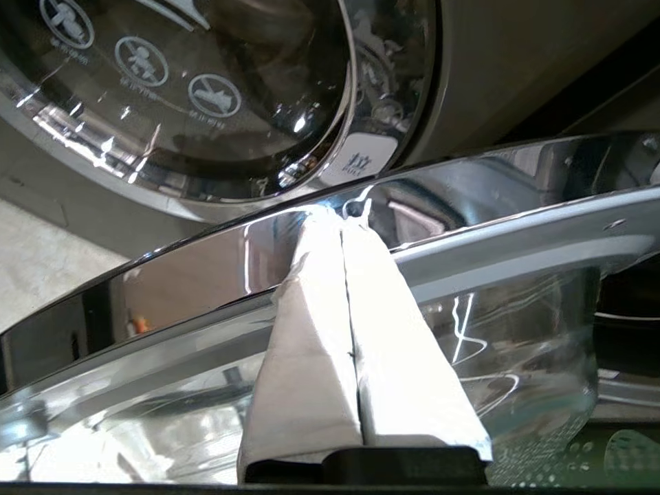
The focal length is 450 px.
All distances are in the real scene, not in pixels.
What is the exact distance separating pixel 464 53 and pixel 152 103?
341mm

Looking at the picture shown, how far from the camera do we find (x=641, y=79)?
35.4cm

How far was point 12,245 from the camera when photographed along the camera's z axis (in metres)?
0.802

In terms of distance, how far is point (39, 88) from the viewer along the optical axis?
501mm

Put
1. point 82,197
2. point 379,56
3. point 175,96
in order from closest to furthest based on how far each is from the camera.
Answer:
point 379,56
point 175,96
point 82,197

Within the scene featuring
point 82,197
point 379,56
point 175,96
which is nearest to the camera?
point 379,56

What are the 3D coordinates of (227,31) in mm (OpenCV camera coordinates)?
(-92, -191, 391)

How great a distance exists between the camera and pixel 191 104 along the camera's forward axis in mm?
482

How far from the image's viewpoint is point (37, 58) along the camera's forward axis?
0.478 meters

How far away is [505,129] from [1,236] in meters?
0.878

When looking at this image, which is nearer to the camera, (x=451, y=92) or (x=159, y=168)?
(x=451, y=92)

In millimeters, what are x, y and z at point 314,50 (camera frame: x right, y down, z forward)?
(-15, -169, 385)

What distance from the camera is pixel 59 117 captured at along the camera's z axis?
0.521 m

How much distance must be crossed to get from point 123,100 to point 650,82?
0.509 m

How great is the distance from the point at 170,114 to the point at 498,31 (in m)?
0.351

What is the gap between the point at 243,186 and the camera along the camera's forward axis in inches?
21.35

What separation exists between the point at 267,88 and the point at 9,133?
1.315 ft

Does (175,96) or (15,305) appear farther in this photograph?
(15,305)

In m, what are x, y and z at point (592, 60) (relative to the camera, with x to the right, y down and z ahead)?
(0.192, -0.137, 0.342)

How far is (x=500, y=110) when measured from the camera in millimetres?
392

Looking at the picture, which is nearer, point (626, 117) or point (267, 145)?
point (626, 117)

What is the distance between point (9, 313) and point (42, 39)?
1.778ft

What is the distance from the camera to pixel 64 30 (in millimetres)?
438
